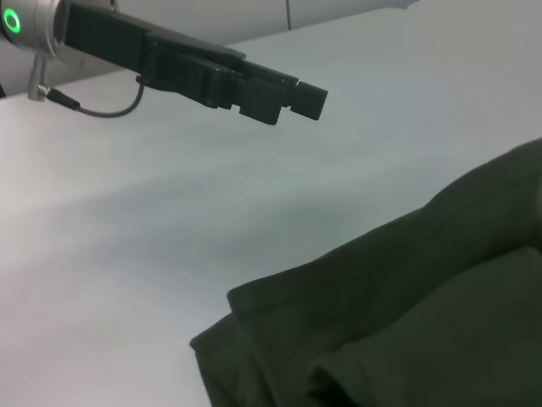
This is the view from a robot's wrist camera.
**Question:** Check whether point (x=323, y=78) lies at a greater depth than point (x=52, y=180). Return JSON.
**Answer:** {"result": true}

**Question:** Can you tell how far point (x=466, y=114) is from the camera, in cm? Return JSON.
**Answer:** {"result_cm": 49.3}

**Question:** Which has more distance from the camera: point (x=67, y=339) or point (x=262, y=346)? Return JSON.
**Answer:** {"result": "point (x=67, y=339)"}

**Question:** does point (x=217, y=258) sit closer to the lens than point (x=357, y=322) does
Return JSON.
**Answer:** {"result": false}

**Question:** What's the as-the-crow-flies distance from point (x=466, y=114) to point (x=52, y=180), in cm? Return JSON.
**Answer:** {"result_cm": 39.8}

